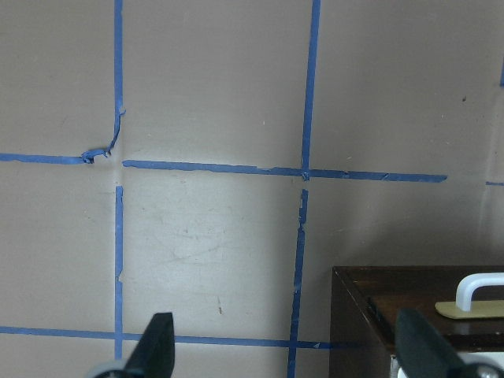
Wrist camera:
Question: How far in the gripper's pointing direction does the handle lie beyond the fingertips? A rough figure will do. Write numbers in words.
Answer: seventeen centimetres

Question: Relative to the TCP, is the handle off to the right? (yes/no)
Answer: yes

